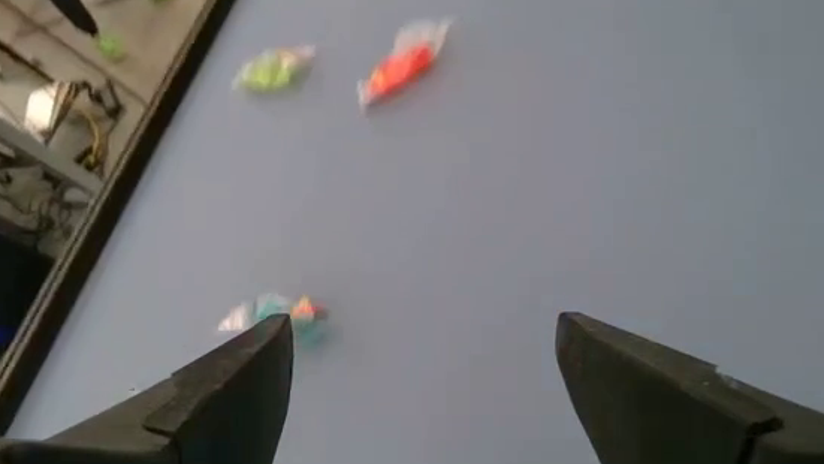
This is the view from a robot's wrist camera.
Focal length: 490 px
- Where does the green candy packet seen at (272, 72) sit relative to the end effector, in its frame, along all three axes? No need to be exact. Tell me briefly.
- Roughly 9 cm left, 6 cm up and 32 cm forward.
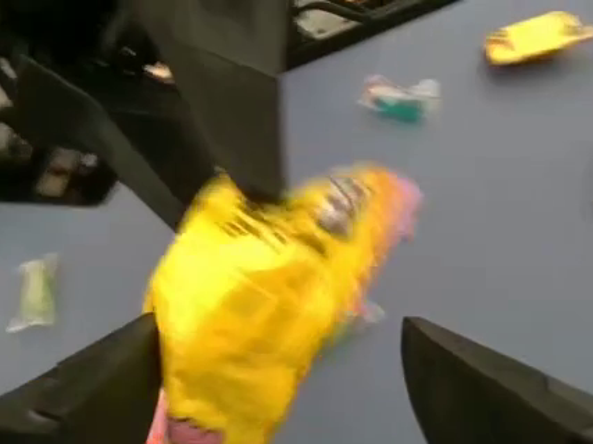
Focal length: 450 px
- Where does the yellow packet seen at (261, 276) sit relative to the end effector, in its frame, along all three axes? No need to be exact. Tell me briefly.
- Roughly 1 cm left, 2 cm up and 2 cm back.
